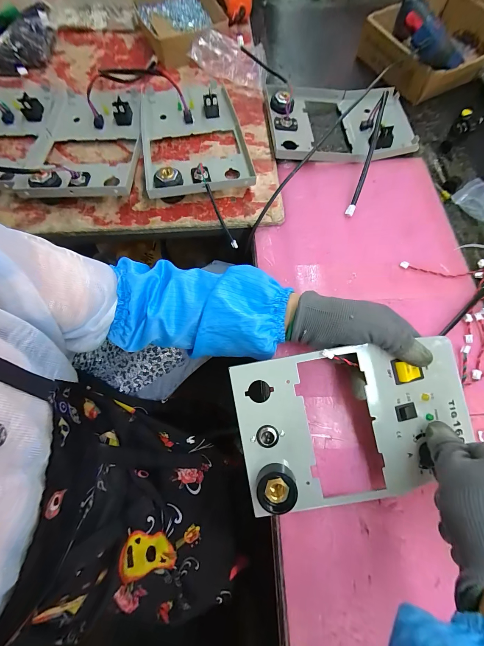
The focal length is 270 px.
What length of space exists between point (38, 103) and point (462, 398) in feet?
2.328

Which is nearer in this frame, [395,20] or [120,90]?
[120,90]

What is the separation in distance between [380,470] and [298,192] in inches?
14.53

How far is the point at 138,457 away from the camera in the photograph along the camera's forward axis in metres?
0.396

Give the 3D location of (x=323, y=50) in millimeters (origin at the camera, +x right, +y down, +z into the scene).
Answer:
(183, -611, 601)

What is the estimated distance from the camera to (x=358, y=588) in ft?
0.804

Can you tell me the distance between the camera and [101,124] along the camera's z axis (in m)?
0.423

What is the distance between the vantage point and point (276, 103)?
0.438 m

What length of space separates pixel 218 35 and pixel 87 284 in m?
0.488

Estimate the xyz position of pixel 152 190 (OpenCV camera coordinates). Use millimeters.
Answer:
(-119, -176, 355)

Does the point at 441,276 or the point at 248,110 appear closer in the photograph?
the point at 441,276

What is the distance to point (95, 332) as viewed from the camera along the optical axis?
0.292 meters

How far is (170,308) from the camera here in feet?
1.025

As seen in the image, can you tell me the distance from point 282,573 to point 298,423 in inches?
5.72

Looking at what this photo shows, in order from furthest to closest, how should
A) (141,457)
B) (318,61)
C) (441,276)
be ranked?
(318,61)
(141,457)
(441,276)

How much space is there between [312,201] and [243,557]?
541 mm

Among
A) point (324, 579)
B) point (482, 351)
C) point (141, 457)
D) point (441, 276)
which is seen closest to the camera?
point (324, 579)

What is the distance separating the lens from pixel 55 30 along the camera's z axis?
0.507 meters

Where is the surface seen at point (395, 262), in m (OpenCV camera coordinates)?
(0.207, -0.082, 0.362)

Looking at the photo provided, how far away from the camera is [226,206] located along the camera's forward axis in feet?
1.260

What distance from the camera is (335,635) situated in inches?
9.27

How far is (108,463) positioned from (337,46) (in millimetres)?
920
